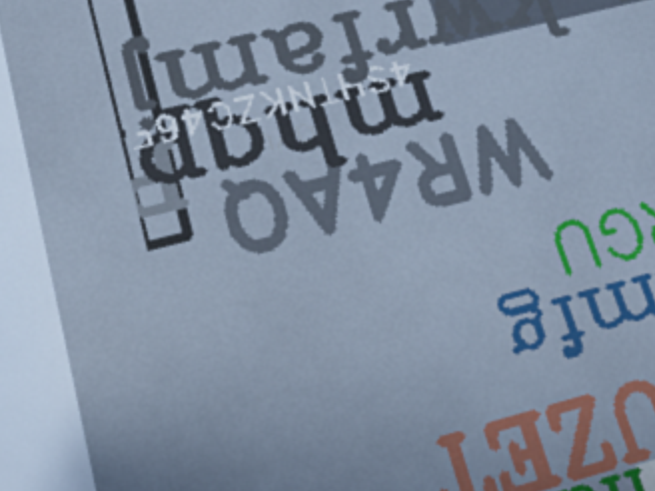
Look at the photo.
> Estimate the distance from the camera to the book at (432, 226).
Around 166 mm.
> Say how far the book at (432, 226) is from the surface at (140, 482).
65 mm
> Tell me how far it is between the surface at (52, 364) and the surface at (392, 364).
Estimated: 61 mm.
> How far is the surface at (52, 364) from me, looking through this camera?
170 mm from the camera.
